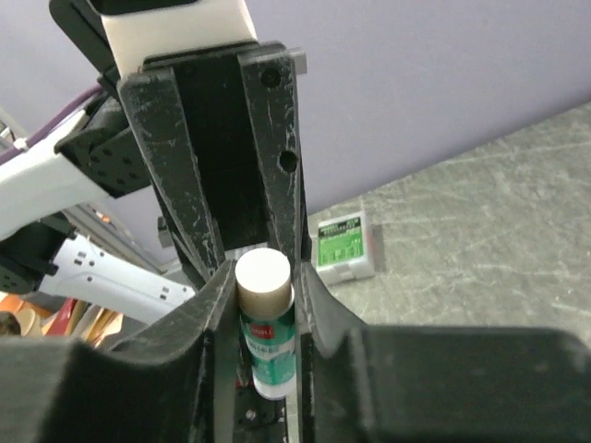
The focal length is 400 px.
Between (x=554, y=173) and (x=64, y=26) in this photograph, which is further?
(x=554, y=173)

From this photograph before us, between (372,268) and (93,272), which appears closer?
(93,272)

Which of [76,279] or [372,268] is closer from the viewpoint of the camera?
[76,279]

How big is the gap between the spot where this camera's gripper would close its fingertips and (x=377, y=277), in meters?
0.50

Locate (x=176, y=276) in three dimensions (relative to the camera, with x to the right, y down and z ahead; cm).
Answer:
(-25.1, 11.6, 84.2)

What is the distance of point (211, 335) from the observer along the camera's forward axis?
79mm

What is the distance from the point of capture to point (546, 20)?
58.9 cm

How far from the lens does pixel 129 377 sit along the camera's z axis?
4.4 cm

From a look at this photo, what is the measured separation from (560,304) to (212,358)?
0.53 m

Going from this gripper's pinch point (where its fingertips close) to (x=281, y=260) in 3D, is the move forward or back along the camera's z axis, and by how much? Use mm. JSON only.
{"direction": "back", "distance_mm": 21}

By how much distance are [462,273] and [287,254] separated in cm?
47.2

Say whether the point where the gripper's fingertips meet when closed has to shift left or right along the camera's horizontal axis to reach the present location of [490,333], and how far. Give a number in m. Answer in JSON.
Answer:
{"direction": "right", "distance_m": 0.025}

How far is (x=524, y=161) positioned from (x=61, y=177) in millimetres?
642

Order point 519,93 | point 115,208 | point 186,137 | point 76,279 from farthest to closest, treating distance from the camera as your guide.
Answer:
point 115,208, point 519,93, point 76,279, point 186,137

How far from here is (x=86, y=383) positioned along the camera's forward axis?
35mm

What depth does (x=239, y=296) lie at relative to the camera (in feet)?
0.40

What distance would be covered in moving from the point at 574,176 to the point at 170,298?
1.932 feet

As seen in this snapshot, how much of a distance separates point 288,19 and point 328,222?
0.32 m

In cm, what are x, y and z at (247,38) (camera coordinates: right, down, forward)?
(-1.9, -7.4, 16.1)

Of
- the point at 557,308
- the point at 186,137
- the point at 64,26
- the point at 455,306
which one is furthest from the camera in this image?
the point at 455,306

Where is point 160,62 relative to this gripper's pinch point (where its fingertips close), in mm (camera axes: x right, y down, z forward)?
(-45, -81, 7)

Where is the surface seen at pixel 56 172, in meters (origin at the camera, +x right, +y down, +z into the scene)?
(-0.182, -0.038, 0.299)

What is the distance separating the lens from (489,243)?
1.894 ft

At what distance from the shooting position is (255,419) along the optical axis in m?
0.56

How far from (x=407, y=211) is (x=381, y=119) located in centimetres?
16.2

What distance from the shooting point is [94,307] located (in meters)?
0.76

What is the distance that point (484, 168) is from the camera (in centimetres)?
66.6
